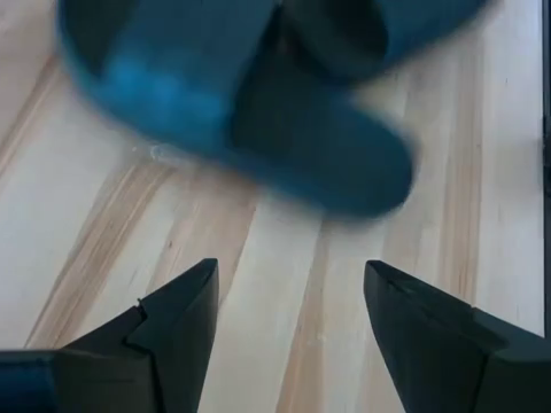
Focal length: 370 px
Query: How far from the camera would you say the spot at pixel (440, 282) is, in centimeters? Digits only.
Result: 26.0
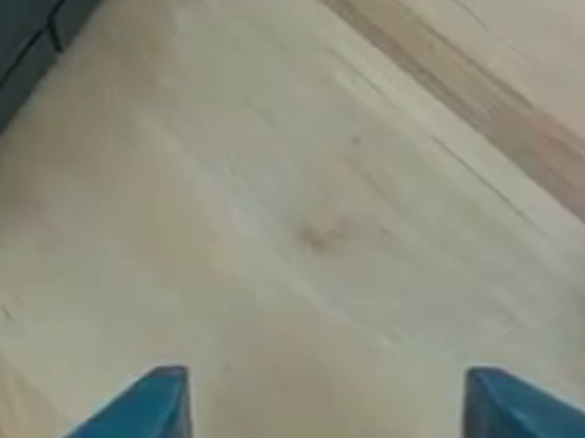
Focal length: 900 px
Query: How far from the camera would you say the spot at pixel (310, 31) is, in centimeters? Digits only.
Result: 17.1
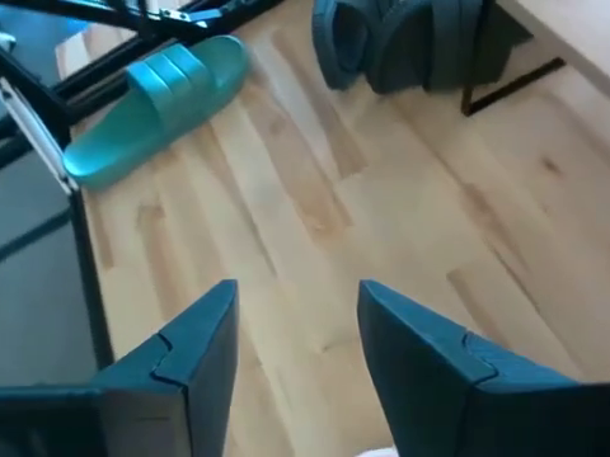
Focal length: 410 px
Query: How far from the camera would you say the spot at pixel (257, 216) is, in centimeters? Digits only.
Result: 42.9
